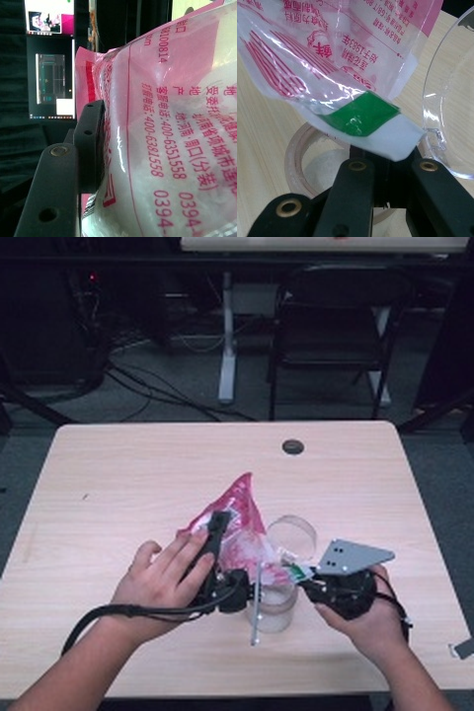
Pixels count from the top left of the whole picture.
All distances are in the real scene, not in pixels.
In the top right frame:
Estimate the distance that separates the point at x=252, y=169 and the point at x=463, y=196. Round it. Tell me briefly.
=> Somewhere around 22 cm.
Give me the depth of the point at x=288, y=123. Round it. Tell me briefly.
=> Somewhere near 27 cm.
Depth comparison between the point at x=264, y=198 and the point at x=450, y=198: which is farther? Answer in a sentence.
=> The point at x=264, y=198 is further.
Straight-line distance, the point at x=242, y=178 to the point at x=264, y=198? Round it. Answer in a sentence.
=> I'd say 3 cm.
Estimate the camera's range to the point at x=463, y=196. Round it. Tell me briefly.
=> 6 cm or so.
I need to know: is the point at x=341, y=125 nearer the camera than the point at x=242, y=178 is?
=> yes
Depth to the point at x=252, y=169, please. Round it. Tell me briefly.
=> 23 cm or so.
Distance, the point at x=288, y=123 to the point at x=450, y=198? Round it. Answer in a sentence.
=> I get 24 cm.
